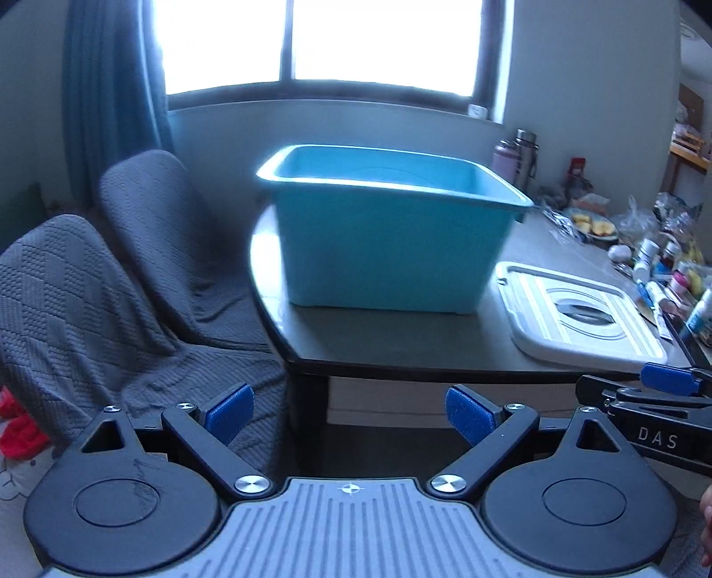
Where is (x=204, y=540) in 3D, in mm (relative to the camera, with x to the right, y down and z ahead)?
(-25, 39, 42)

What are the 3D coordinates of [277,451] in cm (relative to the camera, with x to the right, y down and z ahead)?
(-14.7, 27.7, 59.4)

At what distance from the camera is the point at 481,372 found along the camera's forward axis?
0.377 meters

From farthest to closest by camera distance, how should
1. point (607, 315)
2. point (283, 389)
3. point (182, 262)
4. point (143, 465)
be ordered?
point (182, 262) > point (283, 389) > point (607, 315) > point (143, 465)

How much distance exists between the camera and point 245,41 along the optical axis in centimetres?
88.9

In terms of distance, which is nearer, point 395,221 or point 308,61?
point 395,221

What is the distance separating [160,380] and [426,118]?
1088mm

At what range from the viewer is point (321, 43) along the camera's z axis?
926mm

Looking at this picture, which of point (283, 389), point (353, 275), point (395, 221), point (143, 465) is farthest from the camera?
point (283, 389)

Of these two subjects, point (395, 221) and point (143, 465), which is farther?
point (395, 221)

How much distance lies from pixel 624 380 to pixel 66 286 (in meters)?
1.013

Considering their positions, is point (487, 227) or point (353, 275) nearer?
point (487, 227)

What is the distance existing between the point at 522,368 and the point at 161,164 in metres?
1.043

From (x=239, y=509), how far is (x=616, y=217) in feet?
4.114

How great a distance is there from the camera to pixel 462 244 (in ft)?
1.238

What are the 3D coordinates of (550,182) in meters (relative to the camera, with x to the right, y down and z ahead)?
(0.719, -0.460, 1.007)

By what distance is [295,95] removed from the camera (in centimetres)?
101.7

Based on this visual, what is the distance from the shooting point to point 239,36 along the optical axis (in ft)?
2.867

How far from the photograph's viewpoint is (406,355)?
0.390 meters

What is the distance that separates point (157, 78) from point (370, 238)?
105.4 centimetres

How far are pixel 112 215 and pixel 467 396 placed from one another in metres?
0.842

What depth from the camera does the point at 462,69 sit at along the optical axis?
0.973 meters

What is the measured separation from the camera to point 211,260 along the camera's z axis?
106.9 cm
